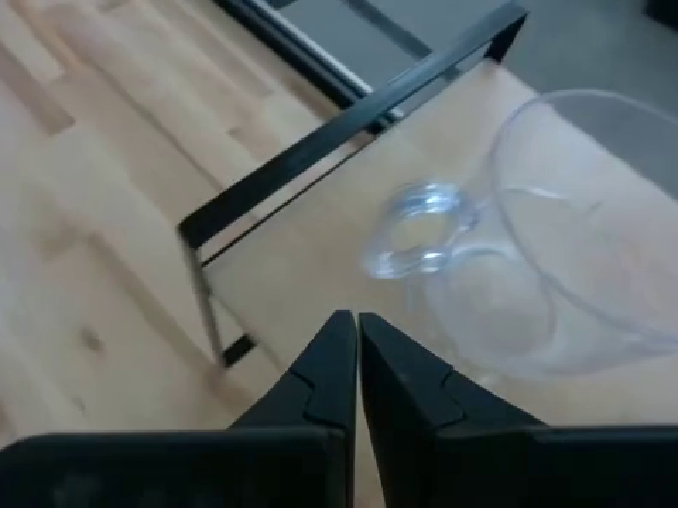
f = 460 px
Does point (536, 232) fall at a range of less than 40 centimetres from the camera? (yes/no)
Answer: yes
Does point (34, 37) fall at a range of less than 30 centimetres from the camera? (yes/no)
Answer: no
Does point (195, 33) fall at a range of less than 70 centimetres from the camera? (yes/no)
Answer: yes
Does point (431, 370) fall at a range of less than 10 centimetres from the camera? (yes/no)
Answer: yes
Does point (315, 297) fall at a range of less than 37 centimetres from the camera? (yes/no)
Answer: yes
